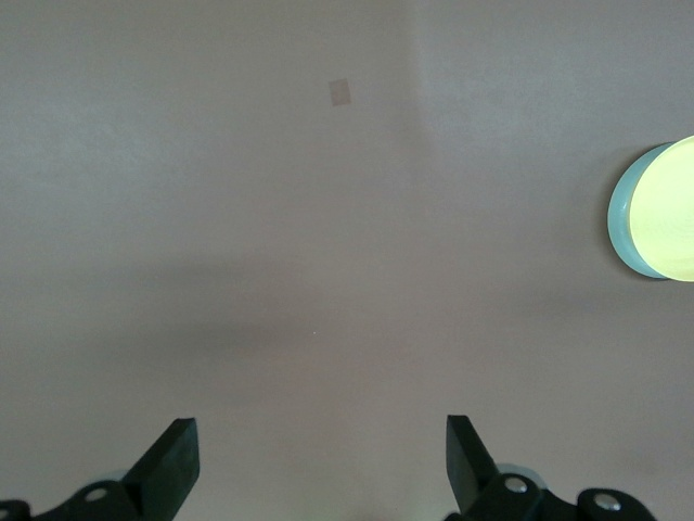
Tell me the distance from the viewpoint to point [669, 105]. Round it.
About 53 cm.
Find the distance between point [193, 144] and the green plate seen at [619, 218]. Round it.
About 56 cm.
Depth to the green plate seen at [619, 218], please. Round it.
About 54 cm.
